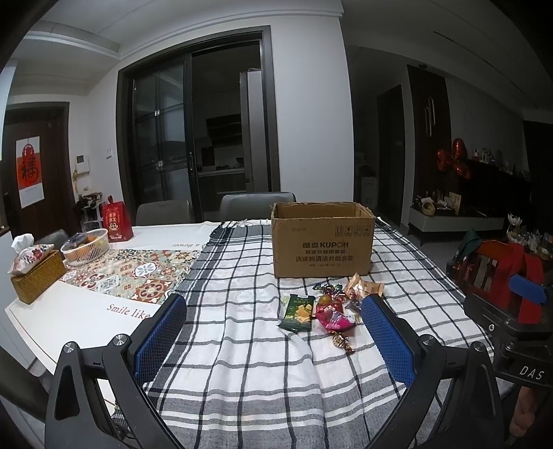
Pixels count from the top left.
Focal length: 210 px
**Tell me if the open cardboard box is wider than 500 millimetres.**
nope

**If you measured straight from the tan packet at column 366, row 287 to the open cardboard box at column 323, row 238 with a ruler, what would you get? Answer in millimetres. No need to be exact. Say it as you would aloud.**
one hundred forty-two millimetres

**Tell me the distance between the camera and the open cardboard box. Answer in millimetres. No need to be exact. Say it as you would aloud.**
four hundred fifty-seven millimetres

**I need to know which of the red gift bag and the green packet at column 298, row 312 is farther from the camera.**
the red gift bag

**How far off is the pink packet at column 333, row 319 from whoever took this picture? Answer in millimetres. No need to be exact. Say it as you would aloud.**
three hundred twenty-three millimetres

